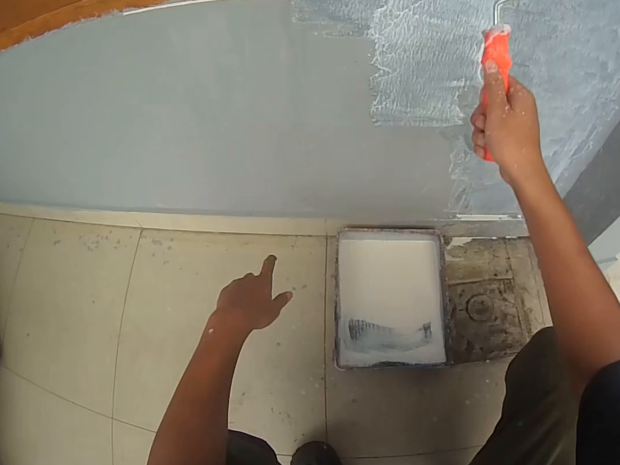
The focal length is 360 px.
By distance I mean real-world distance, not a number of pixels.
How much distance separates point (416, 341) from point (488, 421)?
29.3cm

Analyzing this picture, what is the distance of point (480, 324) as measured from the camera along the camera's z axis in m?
0.833

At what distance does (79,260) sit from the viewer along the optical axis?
1014 millimetres

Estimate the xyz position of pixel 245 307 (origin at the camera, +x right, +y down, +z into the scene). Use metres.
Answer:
(-0.090, 0.103, 0.477)

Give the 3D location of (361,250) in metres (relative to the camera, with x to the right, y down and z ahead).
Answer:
(0.133, 0.046, 0.920)

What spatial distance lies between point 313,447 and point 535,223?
659 mm

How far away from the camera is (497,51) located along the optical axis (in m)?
0.313

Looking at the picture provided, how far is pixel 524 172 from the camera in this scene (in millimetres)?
300

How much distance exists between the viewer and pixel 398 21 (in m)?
0.443

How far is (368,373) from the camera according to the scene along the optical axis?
786mm

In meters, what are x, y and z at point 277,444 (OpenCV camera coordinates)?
(-0.102, 0.500, 0.736)

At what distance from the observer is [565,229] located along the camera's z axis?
0.950ft

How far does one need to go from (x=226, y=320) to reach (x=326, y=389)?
0.462 meters

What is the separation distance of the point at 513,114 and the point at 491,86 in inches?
1.58

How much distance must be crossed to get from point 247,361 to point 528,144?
0.798 metres

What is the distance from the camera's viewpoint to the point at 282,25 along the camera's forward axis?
1.542 feet

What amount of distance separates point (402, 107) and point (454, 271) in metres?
0.521

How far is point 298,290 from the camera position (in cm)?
92.6
